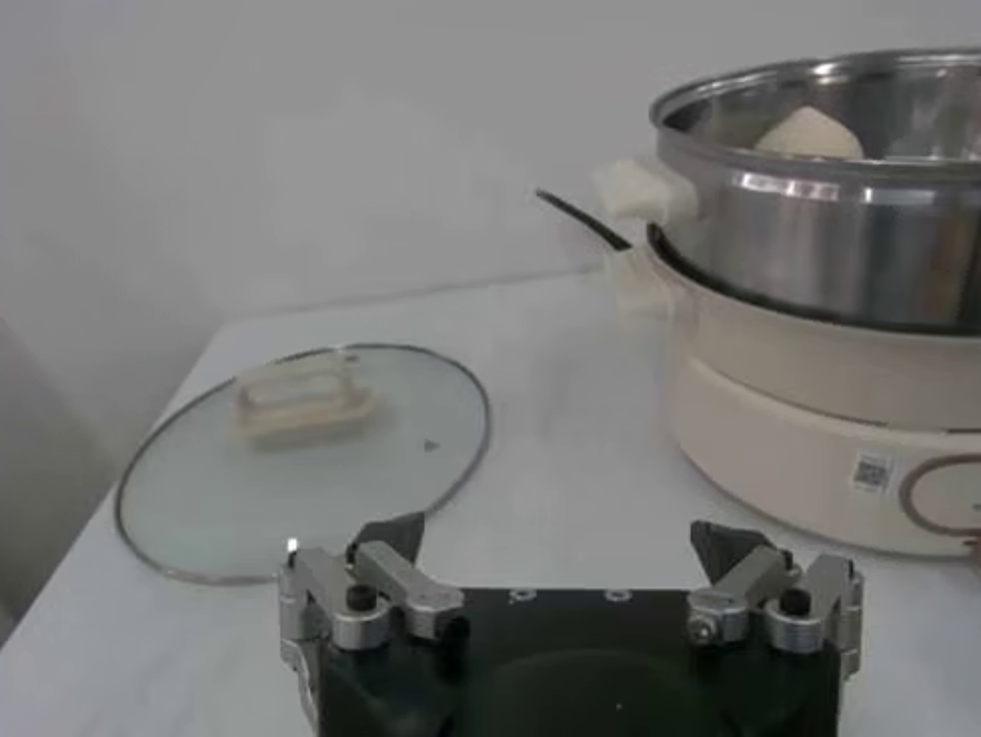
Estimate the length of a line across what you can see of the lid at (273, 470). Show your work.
Real size ≈ 27.4 cm
Edge pixels: (121, 531), (482, 387)
Apparent size = √((482 - 121)² + (531 - 387)²) = 389 px
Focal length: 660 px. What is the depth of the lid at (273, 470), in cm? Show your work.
Distance = focal length × real size / apparent size = 660 × 27.4 / 389 = 46.5 cm
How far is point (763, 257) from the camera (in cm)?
31.0
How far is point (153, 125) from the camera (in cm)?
60.8
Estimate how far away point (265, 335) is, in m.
0.68
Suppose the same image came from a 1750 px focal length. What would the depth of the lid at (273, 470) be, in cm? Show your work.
Distance = focal length × real size / apparent size = 1750 × 27.4 / 389 = 123.3 cm
